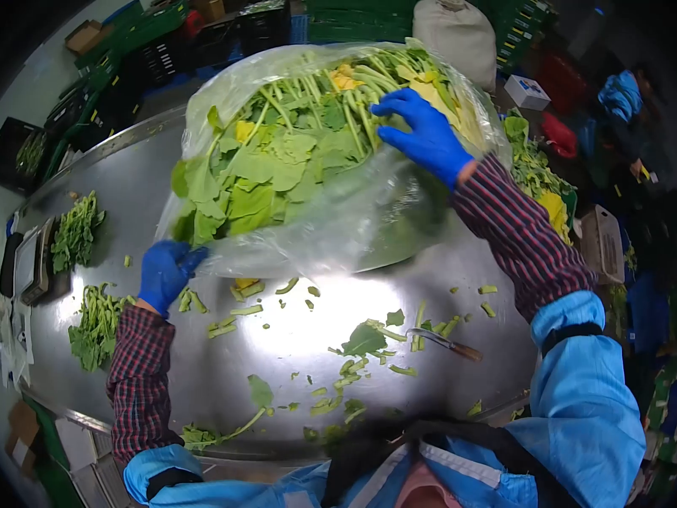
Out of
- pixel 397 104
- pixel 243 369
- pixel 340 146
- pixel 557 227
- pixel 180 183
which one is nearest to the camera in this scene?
pixel 397 104

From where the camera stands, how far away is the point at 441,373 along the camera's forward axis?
53.1 cm

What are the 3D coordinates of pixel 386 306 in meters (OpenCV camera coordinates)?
(0.111, 0.120, 0.586)

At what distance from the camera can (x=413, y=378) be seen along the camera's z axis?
536 millimetres

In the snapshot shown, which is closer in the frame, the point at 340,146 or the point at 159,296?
the point at 159,296

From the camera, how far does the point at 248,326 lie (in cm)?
54.6

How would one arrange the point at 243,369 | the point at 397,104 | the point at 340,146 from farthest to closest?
1. the point at 243,369
2. the point at 340,146
3. the point at 397,104

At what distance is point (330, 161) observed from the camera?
36.5 centimetres

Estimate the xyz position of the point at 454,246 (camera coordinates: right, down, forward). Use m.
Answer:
(0.320, -0.023, 0.670)

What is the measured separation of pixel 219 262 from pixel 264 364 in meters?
0.283

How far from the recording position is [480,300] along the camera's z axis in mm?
589

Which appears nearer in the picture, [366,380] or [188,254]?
[188,254]

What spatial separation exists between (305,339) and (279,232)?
31.6 cm

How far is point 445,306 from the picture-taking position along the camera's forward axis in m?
0.580

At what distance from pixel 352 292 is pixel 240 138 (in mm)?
409

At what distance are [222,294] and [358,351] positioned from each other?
0.335 metres

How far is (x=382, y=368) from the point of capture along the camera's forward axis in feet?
1.771

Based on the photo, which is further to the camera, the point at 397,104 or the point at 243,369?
the point at 243,369

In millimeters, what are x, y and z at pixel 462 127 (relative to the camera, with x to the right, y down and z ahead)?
(233, -241, 413)

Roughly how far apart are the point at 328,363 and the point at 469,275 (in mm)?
413

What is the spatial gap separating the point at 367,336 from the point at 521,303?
0.345m

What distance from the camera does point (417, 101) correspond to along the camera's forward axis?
0.903 ft

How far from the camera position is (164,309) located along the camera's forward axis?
0.995 feet
